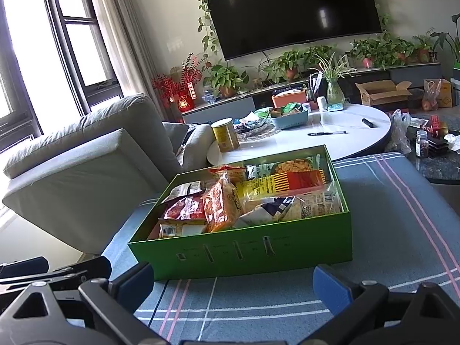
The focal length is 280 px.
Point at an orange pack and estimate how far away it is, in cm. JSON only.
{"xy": [221, 206], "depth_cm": 31.2}
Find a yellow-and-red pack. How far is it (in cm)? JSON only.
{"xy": [282, 180], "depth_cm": 37.0}
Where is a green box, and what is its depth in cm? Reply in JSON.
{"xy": [249, 250], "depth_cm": 29.8}
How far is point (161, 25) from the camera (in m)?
2.168
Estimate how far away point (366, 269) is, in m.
0.265
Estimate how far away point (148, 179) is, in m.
0.676
